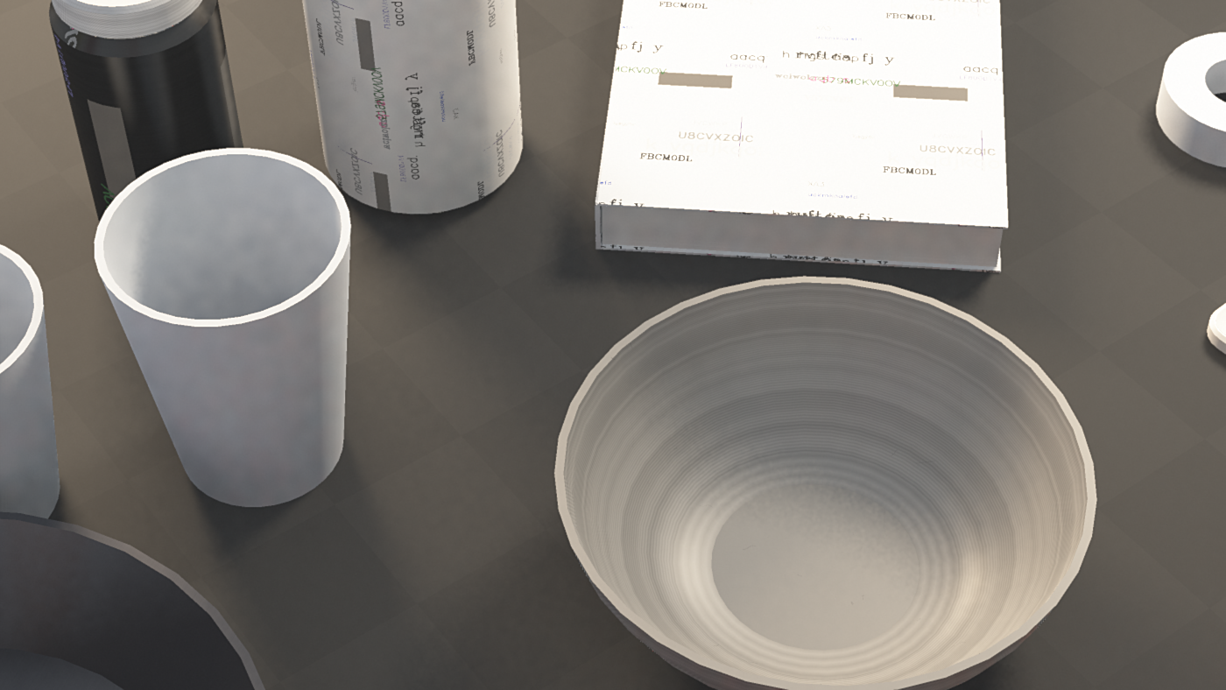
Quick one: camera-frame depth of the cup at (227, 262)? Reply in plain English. The cup at (227, 262) sits 32.1 in from the camera.
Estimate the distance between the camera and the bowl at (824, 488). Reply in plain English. The distance between the lens and the bowl at (824, 488) is 32.1 in.
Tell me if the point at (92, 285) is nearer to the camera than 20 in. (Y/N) N
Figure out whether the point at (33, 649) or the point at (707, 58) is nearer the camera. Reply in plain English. When the point at (707, 58) and the point at (33, 649) are compared by distance to the camera, the closer is the point at (33, 649).
